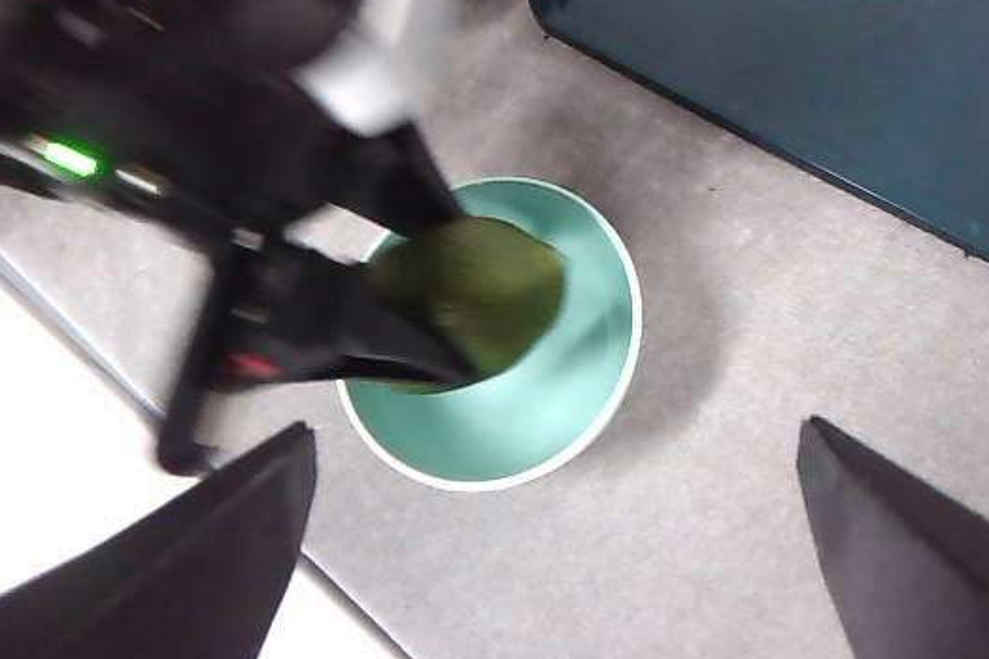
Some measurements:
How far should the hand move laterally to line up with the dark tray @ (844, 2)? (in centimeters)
The lateral offset of the dark tray from the gripper fingertips is 13.0 centimeters to the right.
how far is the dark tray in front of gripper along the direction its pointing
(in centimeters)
The approach-axis offset between the TCP and the dark tray is 29.5 centimeters.
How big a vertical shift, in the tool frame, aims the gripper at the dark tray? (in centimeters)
The end-effector-frame vertical offset from the gripper line to the dark tray comes out to 3.4 centimeters up.
